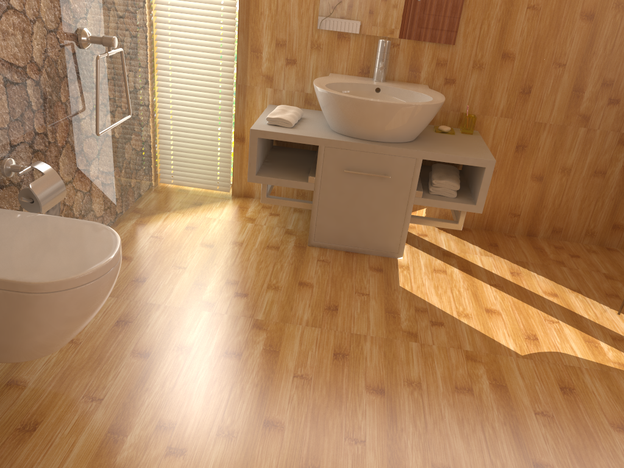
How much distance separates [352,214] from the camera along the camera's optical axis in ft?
8.68

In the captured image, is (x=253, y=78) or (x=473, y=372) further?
(x=253, y=78)

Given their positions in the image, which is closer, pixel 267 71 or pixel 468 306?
pixel 468 306

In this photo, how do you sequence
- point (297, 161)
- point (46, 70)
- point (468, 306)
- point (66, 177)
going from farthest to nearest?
point (297, 161), point (468, 306), point (66, 177), point (46, 70)

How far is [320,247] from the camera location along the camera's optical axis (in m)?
2.74

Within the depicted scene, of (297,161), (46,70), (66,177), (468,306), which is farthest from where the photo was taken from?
(297,161)

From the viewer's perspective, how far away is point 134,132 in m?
2.79

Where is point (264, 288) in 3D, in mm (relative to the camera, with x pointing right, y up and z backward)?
(-206, -238, -2362)

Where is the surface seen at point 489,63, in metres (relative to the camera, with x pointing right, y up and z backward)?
(0.90, 0.87, -2.74)

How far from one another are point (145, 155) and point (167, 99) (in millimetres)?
340

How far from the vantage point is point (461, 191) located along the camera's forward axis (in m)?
2.71

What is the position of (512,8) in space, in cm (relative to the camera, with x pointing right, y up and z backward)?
(97, 109, -262)

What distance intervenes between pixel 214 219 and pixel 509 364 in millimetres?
1637

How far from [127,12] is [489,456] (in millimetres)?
2375

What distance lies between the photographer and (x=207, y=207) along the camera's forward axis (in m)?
3.04

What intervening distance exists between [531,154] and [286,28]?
57.6 inches

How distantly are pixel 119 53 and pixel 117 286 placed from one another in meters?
1.08

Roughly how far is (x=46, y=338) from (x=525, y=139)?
247cm

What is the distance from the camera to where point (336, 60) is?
2813 millimetres

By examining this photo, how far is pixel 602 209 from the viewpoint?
3010 millimetres

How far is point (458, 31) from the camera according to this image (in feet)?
8.82

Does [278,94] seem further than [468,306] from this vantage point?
Yes

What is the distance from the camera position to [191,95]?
2.97m
